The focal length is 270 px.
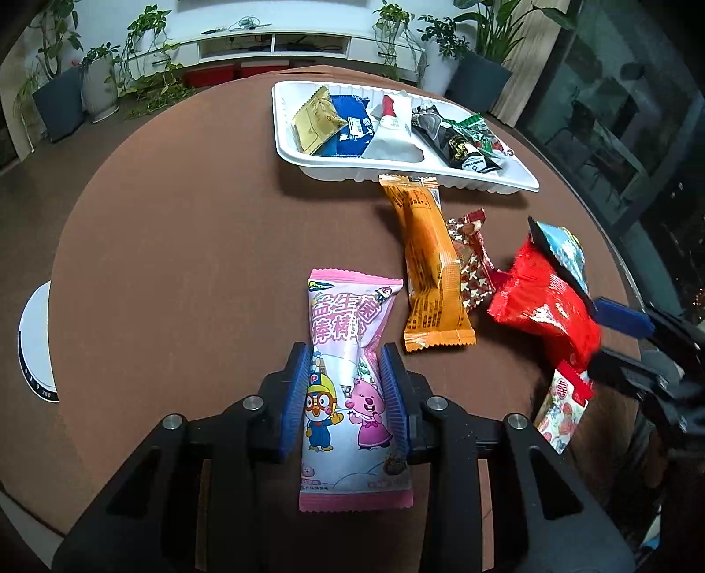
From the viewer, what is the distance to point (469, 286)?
14.9cm

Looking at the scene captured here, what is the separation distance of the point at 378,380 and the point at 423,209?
10.3 cm

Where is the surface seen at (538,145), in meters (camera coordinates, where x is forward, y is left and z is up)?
(1.831, -1.813, 1.293)

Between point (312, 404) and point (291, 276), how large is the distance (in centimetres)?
7.9

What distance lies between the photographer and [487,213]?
0.735ft

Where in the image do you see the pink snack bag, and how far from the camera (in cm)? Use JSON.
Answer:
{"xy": [353, 379], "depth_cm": 11.6}

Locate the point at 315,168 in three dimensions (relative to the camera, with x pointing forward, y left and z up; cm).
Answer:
(17.1, 1.9, 7.7)

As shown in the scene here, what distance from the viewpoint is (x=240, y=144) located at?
0.738 feet

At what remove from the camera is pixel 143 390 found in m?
0.110

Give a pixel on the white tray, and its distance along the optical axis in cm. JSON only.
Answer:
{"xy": [445, 179], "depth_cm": 20.3}

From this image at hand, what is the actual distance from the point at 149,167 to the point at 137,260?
116mm

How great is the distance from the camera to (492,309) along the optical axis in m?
0.137

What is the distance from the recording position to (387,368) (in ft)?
0.363

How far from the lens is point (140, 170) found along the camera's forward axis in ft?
0.628

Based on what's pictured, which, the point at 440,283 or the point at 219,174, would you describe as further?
the point at 219,174

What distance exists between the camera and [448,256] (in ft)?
0.463

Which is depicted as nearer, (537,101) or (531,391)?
(531,391)

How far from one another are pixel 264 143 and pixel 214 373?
20.9cm

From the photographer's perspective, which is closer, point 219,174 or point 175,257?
point 175,257
